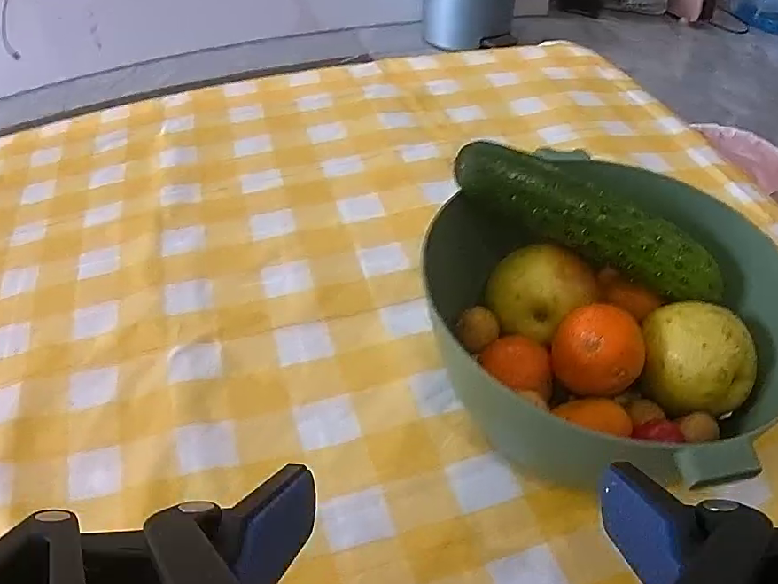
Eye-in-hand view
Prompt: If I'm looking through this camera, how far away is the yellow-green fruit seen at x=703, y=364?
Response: 289 millimetres.

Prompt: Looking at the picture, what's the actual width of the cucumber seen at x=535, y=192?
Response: 34 millimetres.

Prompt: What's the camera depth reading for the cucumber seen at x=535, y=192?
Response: 306 millimetres.

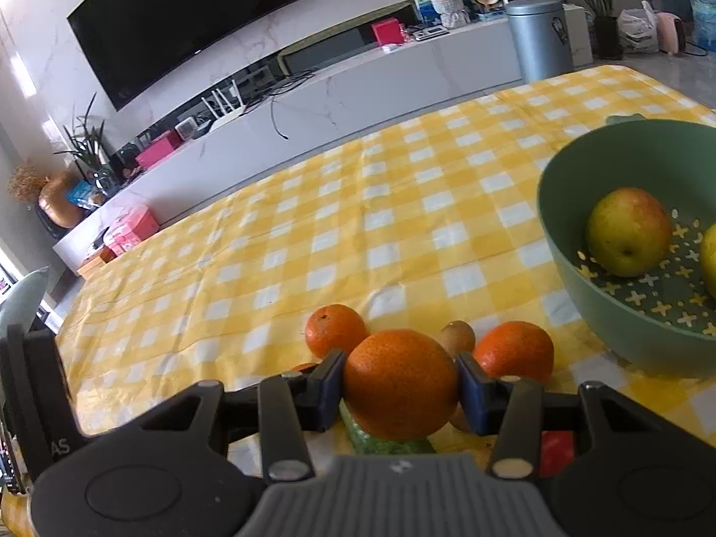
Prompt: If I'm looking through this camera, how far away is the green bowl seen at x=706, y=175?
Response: 215 millimetres.

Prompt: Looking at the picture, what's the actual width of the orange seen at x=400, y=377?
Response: 36 millimetres.

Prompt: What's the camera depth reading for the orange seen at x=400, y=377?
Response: 112 millimetres.

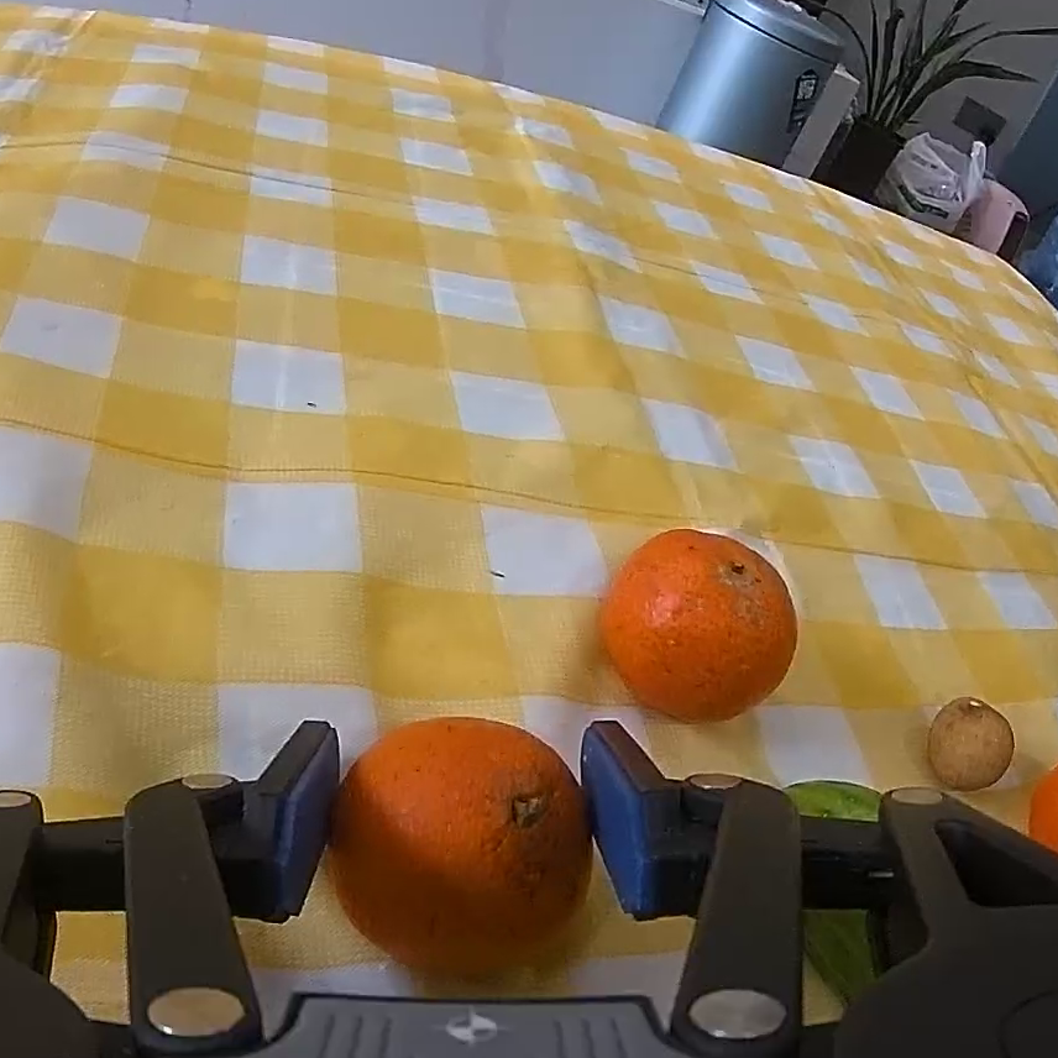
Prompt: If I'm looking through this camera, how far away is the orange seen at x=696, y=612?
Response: 184 millimetres.

